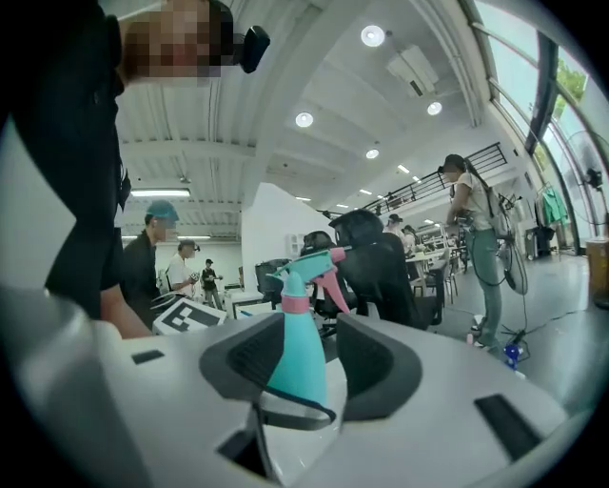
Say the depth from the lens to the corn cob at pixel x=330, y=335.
There isn't a corn cob in this view.
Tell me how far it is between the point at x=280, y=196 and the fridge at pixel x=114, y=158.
No fridge in view, so I can't say.
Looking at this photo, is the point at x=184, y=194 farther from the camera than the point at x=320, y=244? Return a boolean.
True
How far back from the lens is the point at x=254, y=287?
Roughly 290 cm from the viewpoint.
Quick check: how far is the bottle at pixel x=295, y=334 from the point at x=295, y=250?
Roughly 408 cm in a straight line.
